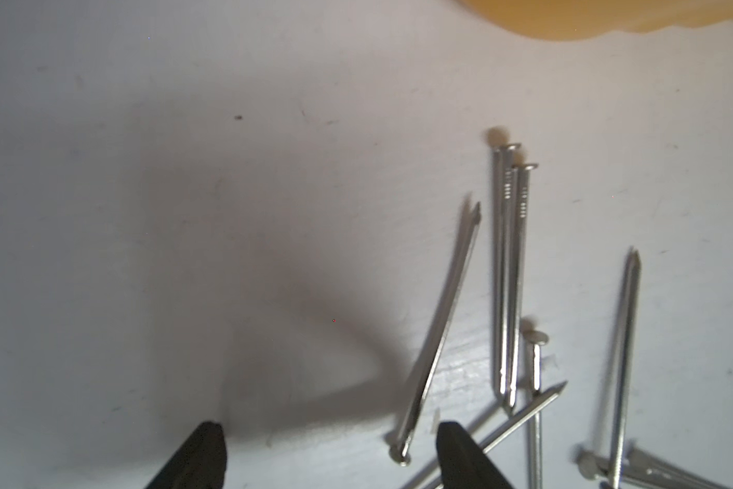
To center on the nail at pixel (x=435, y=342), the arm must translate right.
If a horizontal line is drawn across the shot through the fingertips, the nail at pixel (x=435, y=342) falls above it.
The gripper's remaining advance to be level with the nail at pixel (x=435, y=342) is 18 millimeters.
